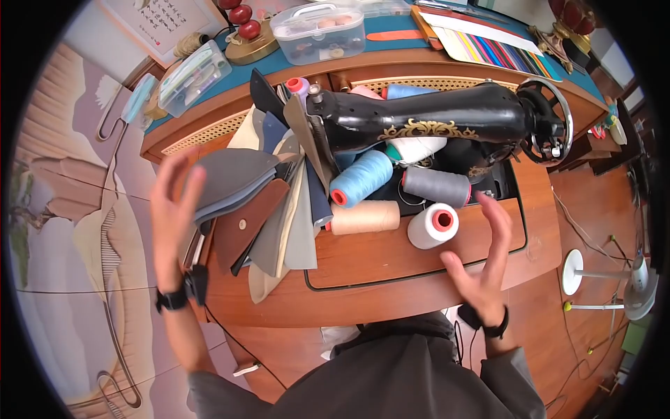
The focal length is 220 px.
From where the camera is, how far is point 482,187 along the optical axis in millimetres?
427

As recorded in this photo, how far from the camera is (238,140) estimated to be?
373 millimetres

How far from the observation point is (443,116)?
0.184 meters

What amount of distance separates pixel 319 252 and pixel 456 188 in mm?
239

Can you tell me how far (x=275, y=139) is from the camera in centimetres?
34.0

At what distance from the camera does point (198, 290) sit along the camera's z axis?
257mm

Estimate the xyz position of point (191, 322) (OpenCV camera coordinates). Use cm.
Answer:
(-22.9, 16.0, 24.9)

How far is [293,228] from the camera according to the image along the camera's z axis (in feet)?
1.000

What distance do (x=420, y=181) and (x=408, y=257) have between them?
12.2 cm

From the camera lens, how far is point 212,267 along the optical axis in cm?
36.4

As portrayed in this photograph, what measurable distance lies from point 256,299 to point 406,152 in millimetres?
348

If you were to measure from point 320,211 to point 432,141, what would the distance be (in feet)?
0.665

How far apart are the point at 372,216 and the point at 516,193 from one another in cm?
30.7

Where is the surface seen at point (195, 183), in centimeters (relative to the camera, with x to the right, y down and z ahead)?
(-15.9, -4.0, 19.9)

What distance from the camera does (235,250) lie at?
0.343m

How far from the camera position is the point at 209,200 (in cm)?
33.3

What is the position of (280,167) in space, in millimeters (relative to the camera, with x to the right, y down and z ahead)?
(-93, -85, 334)

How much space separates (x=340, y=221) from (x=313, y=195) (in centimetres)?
5.4
